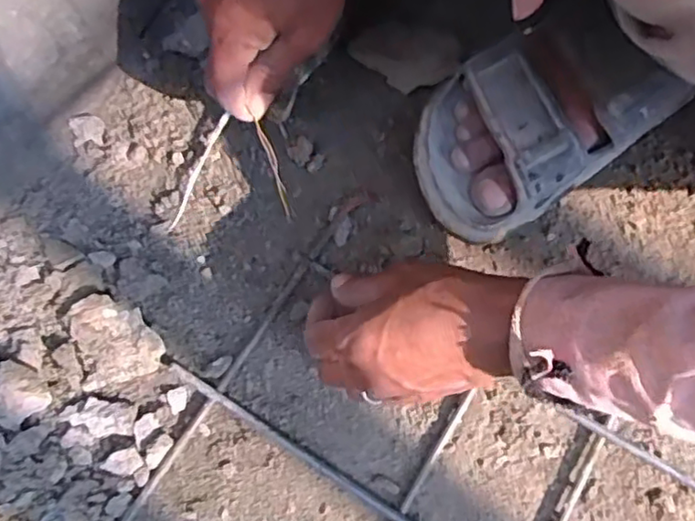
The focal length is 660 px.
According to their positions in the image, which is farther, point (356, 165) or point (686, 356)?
point (356, 165)

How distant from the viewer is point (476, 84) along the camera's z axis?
1.376 feet

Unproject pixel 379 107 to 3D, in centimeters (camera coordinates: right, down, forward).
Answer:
(2.2, -10.7, 46.1)

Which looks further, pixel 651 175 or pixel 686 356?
pixel 651 175

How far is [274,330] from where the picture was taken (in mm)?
427

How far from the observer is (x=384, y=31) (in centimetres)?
45.8

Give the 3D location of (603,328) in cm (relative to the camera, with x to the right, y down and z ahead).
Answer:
(10.5, 2.8, 27.3)

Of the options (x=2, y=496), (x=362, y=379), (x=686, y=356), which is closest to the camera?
(x=686, y=356)

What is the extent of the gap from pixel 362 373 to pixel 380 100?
0.688ft

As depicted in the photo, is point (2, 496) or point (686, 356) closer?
point (686, 356)

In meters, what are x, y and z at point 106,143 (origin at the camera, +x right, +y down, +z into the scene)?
(-0.163, -0.079, 0.449)

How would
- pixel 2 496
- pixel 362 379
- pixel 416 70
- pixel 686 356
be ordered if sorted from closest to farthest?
pixel 686 356, pixel 362 379, pixel 2 496, pixel 416 70

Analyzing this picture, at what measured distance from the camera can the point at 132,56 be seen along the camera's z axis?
458 mm

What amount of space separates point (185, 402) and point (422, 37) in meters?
0.29

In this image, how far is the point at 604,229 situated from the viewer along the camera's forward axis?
0.45 meters

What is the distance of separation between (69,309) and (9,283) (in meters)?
0.05

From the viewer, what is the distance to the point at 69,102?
436 millimetres

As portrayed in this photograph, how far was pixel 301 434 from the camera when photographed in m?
0.41

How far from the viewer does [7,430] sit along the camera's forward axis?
0.40 metres

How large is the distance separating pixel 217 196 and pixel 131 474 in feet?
0.60

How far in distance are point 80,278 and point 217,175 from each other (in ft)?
0.36

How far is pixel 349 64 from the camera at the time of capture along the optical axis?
459mm

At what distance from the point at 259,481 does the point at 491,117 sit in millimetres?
267
